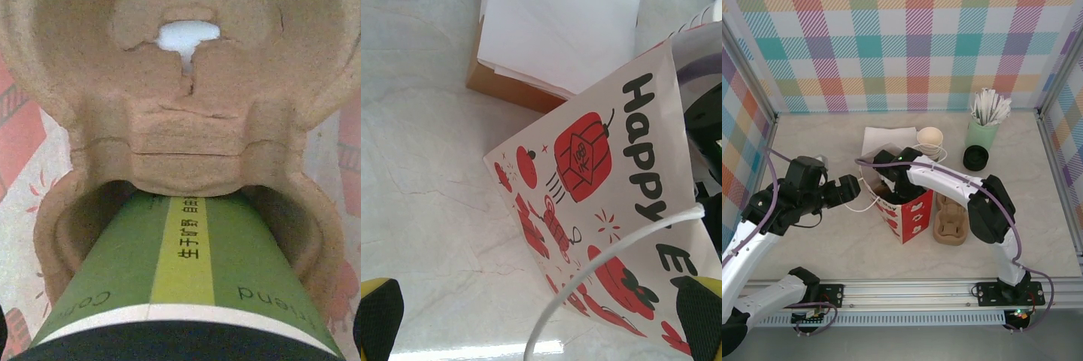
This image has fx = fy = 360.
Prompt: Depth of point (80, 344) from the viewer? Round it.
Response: 5 centimetres.

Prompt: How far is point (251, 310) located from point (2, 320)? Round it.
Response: 7 centimetres.

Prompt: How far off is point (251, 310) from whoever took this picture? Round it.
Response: 6 centimetres.

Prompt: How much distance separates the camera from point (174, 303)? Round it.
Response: 6 centimetres.

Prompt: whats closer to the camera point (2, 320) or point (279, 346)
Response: Point (279, 346).

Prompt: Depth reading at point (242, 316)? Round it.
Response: 6 centimetres.

